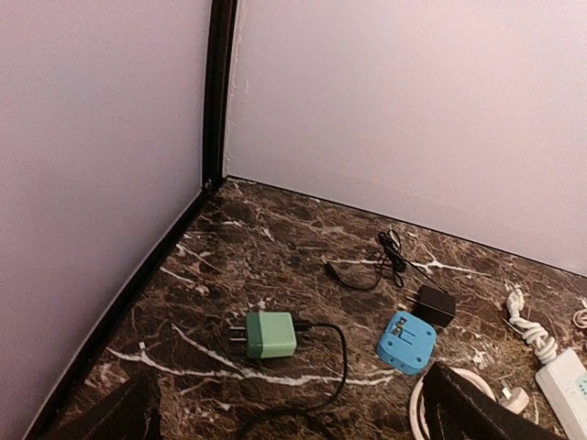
Of the spot at (401, 402) and the blue adapter at (406, 342), the one sitting further away is the blue adapter at (406, 342).
Of the spot at (304, 356) and the spot at (352, 100), the one sitting further away is the spot at (352, 100).
Of the spot at (344, 272) and the green adapter at (271, 335), the one sitting further away is the spot at (344, 272).
Of the spot at (26, 93) and the spot at (308, 221), the one sitting further away is the spot at (308, 221).
